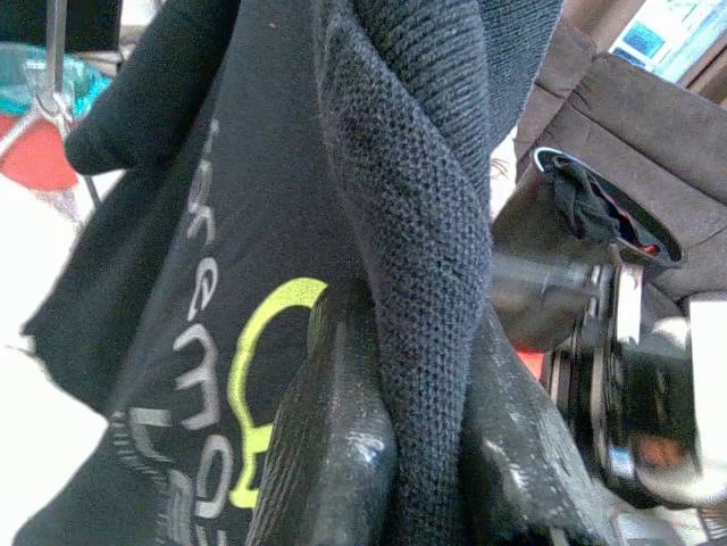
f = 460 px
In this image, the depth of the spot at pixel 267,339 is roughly 13.9 cm.
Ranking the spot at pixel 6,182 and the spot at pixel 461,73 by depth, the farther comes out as the spot at pixel 6,182.
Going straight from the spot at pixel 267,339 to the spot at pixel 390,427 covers 8.9 cm.
